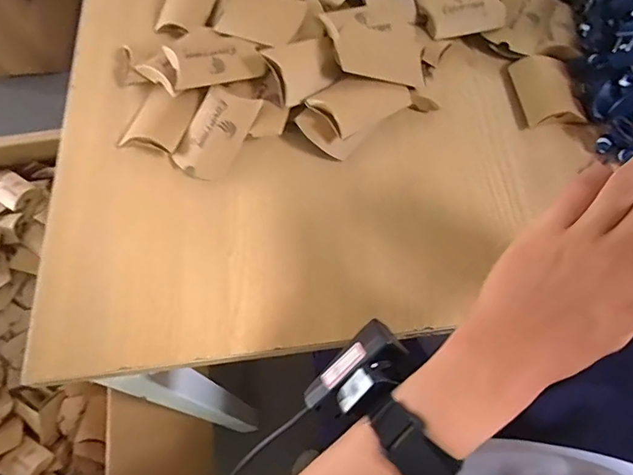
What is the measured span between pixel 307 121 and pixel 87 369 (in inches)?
10.51

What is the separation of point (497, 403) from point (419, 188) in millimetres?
213

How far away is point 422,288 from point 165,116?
0.919 ft

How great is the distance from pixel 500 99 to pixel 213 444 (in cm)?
73.4

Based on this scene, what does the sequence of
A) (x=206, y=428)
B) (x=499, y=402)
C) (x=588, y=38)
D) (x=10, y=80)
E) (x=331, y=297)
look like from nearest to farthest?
(x=499, y=402) < (x=331, y=297) < (x=588, y=38) < (x=206, y=428) < (x=10, y=80)

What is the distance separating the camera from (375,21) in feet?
1.485

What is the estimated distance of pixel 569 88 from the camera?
0.436m

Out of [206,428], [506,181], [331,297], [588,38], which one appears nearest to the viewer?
[331,297]

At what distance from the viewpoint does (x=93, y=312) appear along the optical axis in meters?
0.389

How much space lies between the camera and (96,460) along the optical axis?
76.7 centimetres

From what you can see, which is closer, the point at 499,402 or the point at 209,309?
the point at 499,402

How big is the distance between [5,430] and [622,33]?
3.341 ft

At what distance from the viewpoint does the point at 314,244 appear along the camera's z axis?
0.395 meters

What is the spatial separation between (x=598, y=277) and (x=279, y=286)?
0.761 ft

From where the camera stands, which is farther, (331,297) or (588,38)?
(588,38)

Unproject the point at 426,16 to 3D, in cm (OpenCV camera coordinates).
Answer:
(11.1, -22.2, 46.7)

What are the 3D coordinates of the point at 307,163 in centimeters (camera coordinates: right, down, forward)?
(-0.7, -6.7, 42.6)

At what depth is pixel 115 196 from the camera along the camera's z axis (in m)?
0.439

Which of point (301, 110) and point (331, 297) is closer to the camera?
point (331, 297)

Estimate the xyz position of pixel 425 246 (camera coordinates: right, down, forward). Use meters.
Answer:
(0.094, 0.008, 0.401)

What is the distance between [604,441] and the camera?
51.4 cm

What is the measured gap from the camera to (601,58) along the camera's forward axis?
43.7 cm

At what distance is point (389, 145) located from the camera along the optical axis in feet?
1.400
